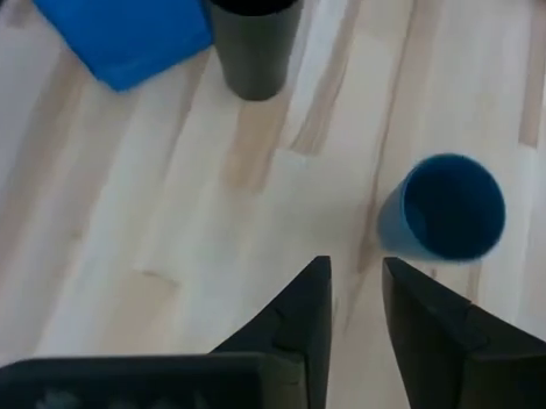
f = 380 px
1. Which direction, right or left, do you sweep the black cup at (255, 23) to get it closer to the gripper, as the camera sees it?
right
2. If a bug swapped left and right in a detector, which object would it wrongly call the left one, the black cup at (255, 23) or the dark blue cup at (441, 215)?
the dark blue cup
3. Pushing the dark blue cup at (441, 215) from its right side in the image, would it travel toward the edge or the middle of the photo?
the middle
